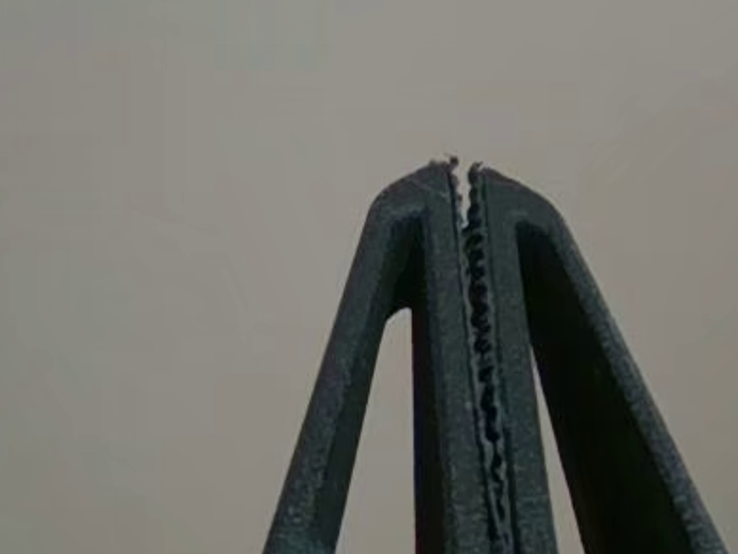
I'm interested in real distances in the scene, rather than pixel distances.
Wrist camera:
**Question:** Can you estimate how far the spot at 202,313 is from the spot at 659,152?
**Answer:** approx 24.1cm

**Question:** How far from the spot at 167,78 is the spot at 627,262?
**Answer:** Around 25.1cm, point to point.

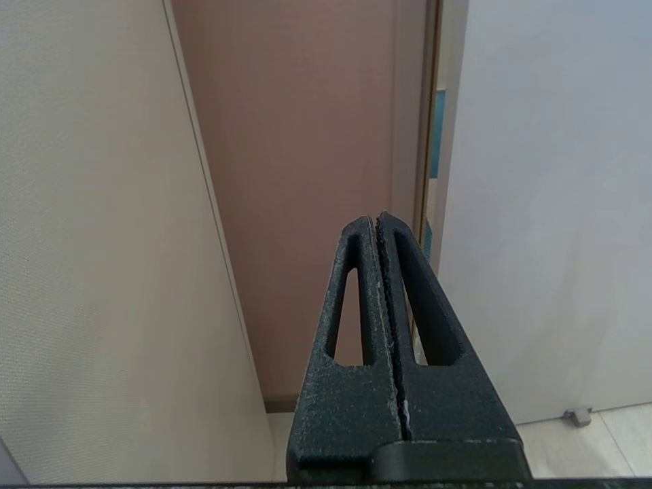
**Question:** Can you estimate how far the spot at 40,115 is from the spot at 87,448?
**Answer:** approx 19.6cm

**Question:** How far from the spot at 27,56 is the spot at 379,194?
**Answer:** Around 51.3cm, point to point.

